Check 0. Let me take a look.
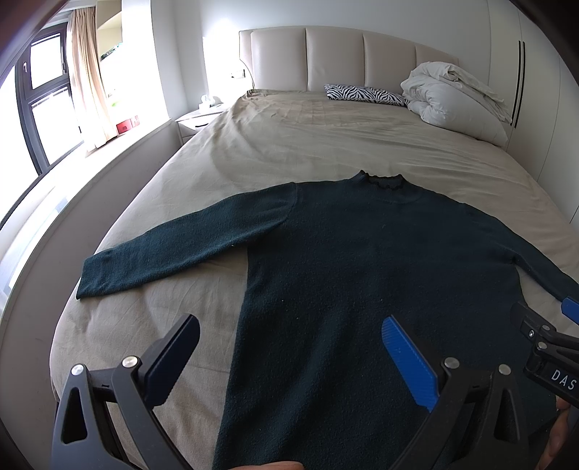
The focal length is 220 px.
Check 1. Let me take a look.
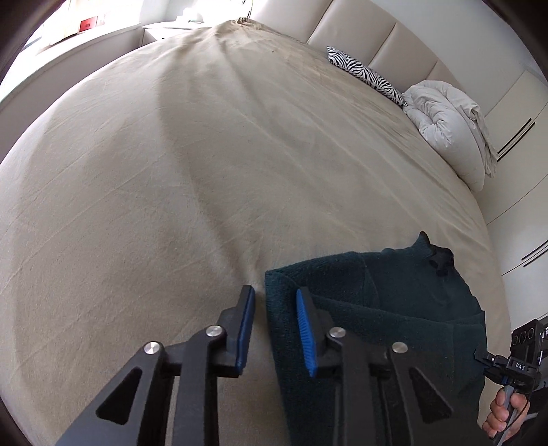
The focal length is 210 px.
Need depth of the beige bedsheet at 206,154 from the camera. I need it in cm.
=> 16 cm
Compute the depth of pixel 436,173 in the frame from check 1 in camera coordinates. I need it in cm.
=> 54 cm
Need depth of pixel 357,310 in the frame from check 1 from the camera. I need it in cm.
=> 14 cm
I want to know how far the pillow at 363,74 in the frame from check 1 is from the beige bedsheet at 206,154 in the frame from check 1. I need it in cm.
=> 133 cm
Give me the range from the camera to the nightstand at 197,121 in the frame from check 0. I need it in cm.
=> 154 cm
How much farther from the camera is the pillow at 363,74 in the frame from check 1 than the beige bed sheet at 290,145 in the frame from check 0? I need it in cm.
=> 31 cm
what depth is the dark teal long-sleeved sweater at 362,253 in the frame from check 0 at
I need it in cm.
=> 30 cm
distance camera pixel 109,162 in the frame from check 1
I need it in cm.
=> 12 cm
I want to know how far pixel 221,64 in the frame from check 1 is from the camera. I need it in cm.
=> 28 cm
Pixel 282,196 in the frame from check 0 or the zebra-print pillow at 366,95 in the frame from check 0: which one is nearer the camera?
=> pixel 282,196 in the frame from check 0
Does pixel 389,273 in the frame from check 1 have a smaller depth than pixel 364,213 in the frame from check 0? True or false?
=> true
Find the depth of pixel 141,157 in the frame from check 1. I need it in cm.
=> 14 cm
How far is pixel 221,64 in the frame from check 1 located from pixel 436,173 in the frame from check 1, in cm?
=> 72 cm
